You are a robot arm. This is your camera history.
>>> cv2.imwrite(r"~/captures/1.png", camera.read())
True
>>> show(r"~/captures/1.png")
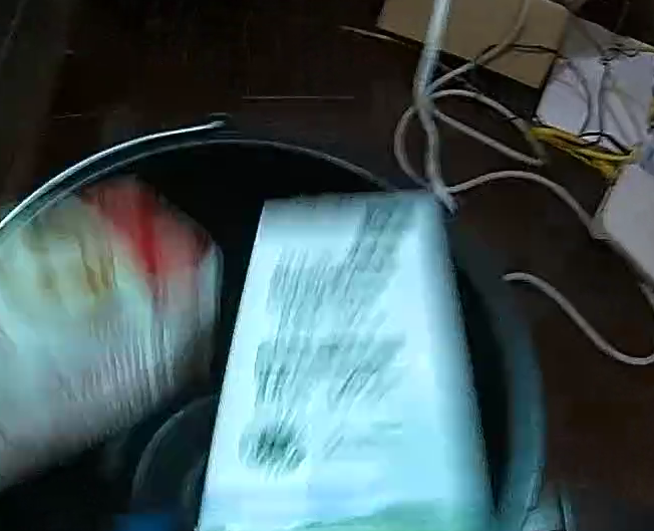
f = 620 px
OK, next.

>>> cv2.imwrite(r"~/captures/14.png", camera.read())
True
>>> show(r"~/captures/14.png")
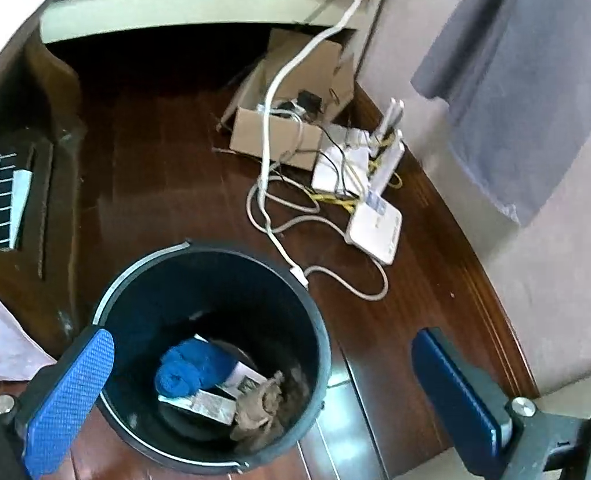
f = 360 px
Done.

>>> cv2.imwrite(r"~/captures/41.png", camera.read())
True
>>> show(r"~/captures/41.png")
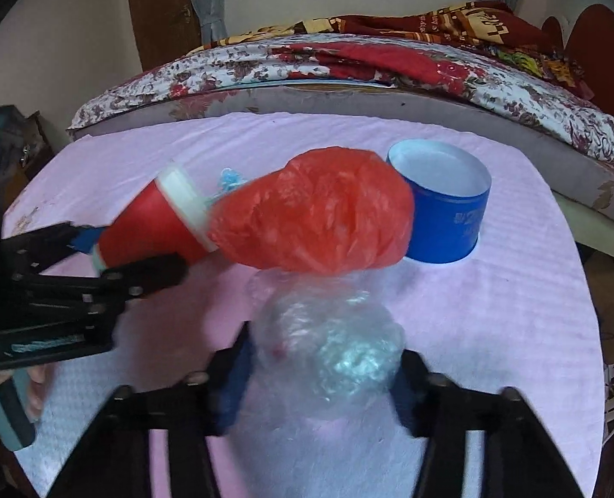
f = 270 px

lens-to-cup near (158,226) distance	13.0 cm.
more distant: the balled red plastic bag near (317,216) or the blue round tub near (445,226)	The blue round tub.
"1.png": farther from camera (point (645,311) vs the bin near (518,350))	Point (645,311).
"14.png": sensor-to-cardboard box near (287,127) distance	75.0 cm.
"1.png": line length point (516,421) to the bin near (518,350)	2.8 cm.
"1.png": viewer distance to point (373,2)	73.2 cm.
